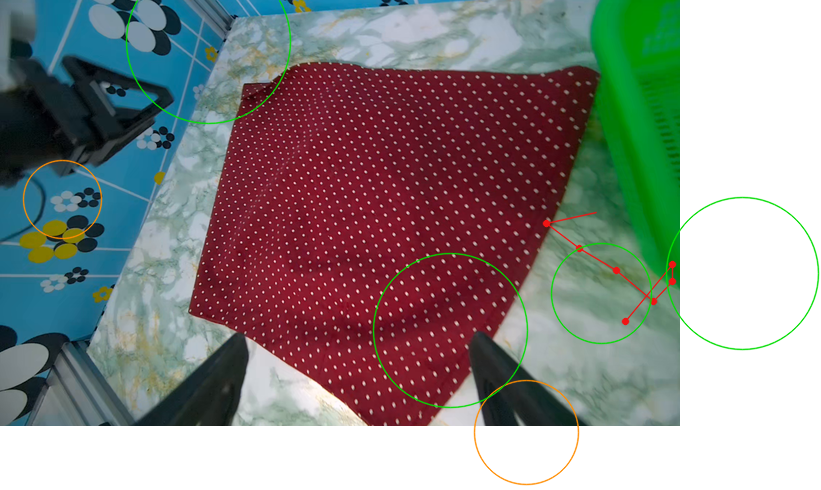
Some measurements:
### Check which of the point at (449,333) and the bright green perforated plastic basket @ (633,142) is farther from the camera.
the point at (449,333)

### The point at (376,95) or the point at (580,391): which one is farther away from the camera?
the point at (376,95)

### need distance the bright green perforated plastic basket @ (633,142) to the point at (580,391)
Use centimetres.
about 19.2 cm

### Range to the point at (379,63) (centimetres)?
about 37.1 cm

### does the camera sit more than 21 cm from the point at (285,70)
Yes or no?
yes

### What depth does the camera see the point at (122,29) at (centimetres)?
about 47.3 cm

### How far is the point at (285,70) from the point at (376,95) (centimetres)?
about 17.7 cm

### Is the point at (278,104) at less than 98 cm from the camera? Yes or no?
yes

